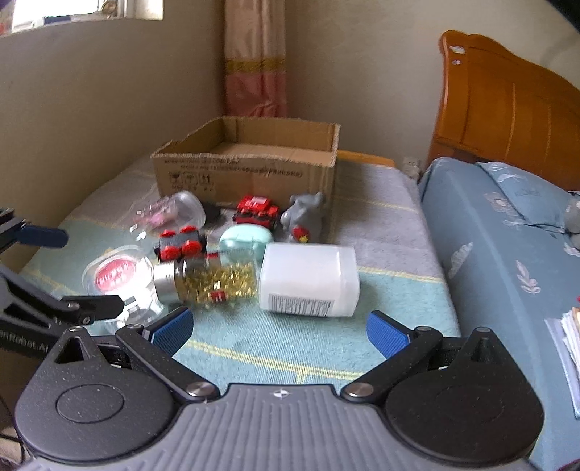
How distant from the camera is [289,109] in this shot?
3.908 feet

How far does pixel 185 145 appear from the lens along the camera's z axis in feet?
1.35

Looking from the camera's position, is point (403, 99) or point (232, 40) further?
point (403, 99)

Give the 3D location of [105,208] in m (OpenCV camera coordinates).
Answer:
(-0.285, -0.065, 0.372)

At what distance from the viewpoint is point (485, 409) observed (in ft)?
0.13

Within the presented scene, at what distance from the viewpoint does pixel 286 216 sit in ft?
0.96

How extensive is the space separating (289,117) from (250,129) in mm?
800

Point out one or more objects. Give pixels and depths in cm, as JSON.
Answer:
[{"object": "white plastic bottle", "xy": [308, 279], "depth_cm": 22.1}, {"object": "red toy engine", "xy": [256, 210], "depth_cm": 32.1}, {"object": "blanket-covered bed", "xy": [381, 203], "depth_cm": 39.8}, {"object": "mint case", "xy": [247, 237], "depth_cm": 28.7}, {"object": "open cardboard box", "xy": [250, 170], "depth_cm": 32.4}]

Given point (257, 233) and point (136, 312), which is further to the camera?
point (257, 233)

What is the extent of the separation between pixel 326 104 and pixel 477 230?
2.936 ft

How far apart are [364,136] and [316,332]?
3.951 ft

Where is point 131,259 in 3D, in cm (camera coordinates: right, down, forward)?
(-14.2, 1.1, 23.0)

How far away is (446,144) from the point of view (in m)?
0.93

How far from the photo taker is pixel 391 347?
0.337 feet

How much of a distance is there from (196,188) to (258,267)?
15.7cm

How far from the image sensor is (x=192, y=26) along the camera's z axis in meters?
0.61

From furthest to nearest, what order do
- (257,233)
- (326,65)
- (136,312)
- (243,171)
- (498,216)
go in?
(326,65) → (498,216) → (243,171) → (257,233) → (136,312)

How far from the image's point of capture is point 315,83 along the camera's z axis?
1082 mm
